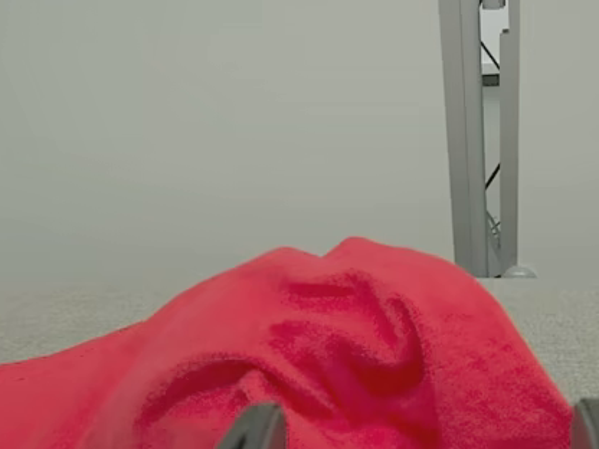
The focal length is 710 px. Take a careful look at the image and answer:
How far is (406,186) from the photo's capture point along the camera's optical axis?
0.717m

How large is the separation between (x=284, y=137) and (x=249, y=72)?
6.6 centimetres

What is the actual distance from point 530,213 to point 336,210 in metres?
0.197

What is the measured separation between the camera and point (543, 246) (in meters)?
0.707

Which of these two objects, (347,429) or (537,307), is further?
(537,307)

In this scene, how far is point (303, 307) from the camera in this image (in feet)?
0.584

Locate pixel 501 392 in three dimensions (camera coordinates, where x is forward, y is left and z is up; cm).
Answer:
(14.5, -4.3, -3.5)

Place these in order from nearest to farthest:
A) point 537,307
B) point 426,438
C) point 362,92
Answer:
1. point 426,438
2. point 537,307
3. point 362,92

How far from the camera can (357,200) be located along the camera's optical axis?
2.420 ft

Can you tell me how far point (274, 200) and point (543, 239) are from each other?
27.9 cm

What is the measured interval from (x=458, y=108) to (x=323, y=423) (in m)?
0.559

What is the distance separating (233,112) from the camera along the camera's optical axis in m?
0.743

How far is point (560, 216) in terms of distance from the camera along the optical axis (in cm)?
69.0

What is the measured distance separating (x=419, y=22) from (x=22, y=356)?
1.454 feet

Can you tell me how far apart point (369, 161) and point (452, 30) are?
0.143 metres

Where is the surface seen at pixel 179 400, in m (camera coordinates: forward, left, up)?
(0.171, 0.029, -0.042)

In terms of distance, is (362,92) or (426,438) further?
(362,92)

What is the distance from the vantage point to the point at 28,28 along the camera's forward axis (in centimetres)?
77.4

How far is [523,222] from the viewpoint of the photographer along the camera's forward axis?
70.5 centimetres

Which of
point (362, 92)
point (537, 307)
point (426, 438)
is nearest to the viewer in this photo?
point (426, 438)

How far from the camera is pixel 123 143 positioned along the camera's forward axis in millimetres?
789

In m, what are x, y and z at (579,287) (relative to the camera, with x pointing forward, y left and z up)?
(0.394, -0.161, -0.034)
